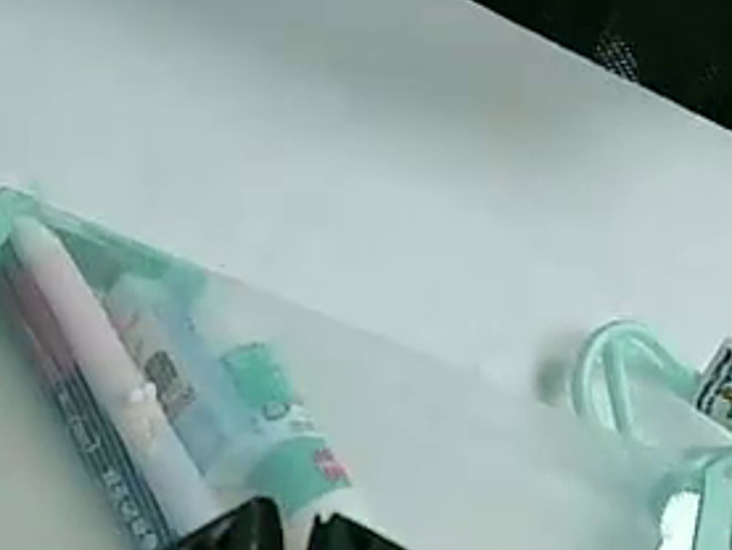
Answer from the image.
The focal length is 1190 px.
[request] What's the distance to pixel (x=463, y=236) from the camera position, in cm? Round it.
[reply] about 39 cm
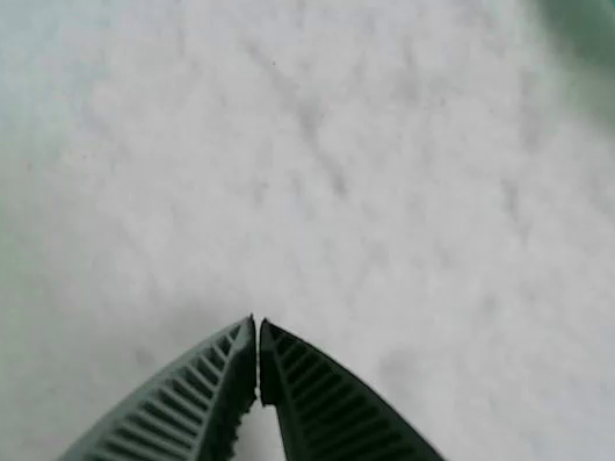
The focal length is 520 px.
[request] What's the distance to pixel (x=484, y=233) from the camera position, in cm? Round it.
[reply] about 14 cm
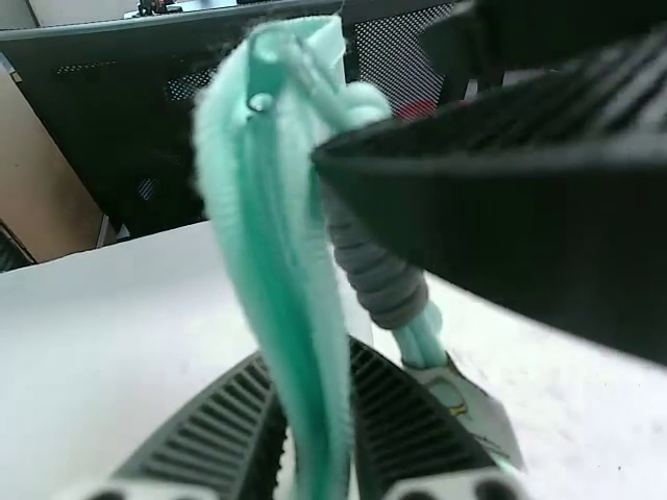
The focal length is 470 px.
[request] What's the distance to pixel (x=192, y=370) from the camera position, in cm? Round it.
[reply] about 33 cm
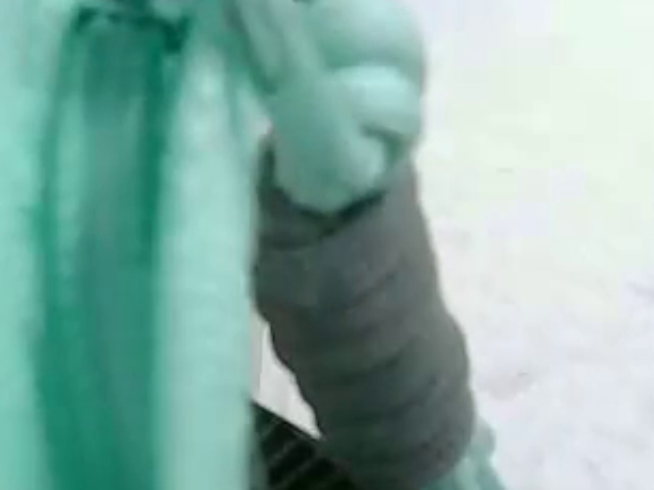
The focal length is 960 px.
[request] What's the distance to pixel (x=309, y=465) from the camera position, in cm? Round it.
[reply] about 17 cm
